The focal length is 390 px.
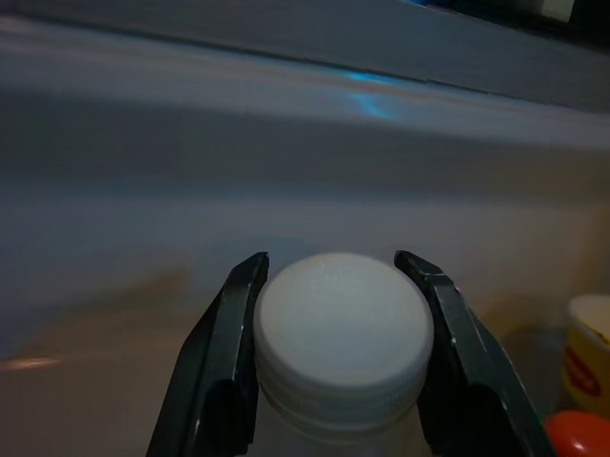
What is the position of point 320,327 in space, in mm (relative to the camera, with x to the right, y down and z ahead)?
(2, 19, 73)

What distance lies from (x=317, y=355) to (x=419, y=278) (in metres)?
0.032

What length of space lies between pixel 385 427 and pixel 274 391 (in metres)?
0.021

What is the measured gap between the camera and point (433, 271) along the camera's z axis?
8.7cm

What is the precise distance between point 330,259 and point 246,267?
1.9 centimetres

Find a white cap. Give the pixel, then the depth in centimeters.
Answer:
[334,319], 7.5 centimeters

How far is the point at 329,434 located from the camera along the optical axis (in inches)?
2.66

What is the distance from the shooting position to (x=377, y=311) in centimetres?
7.6

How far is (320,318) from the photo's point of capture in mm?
75

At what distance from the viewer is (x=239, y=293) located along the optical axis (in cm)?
8.0

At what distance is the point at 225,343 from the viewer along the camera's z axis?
69 millimetres

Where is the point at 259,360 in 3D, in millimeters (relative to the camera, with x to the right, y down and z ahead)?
(-9, 24, 71)

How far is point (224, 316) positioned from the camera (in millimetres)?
74

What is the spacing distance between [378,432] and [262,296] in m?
0.033

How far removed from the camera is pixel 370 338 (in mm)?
72
